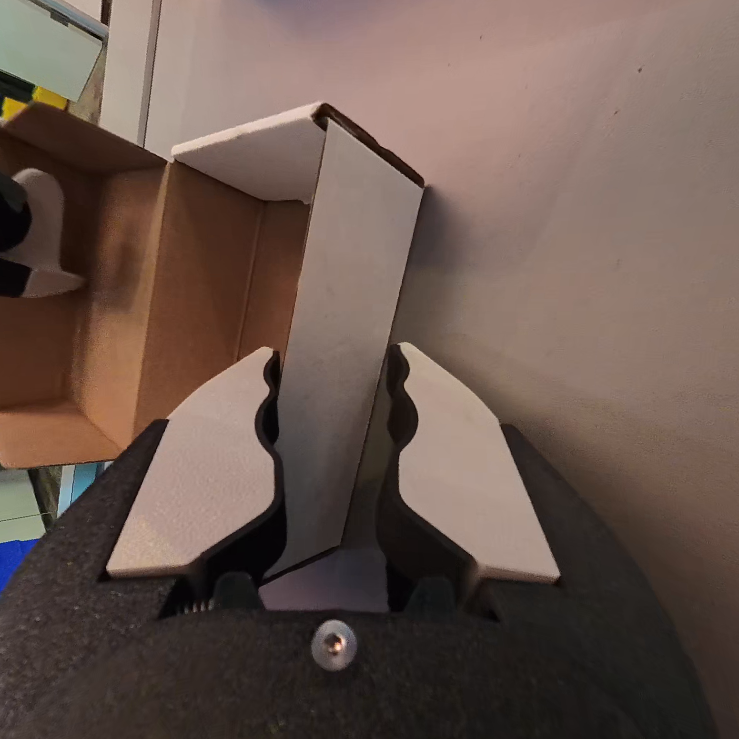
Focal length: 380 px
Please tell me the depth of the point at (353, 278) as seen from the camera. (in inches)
It's about 5.1 in away.
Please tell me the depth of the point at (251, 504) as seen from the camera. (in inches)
It's about 2.8 in away.
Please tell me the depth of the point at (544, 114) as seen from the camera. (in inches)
It's about 4.8 in away.
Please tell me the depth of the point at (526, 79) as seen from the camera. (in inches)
It's about 4.9 in away.
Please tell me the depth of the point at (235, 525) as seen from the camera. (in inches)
It's about 2.6 in away.
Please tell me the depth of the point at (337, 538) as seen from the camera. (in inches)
It's about 6.3 in away.
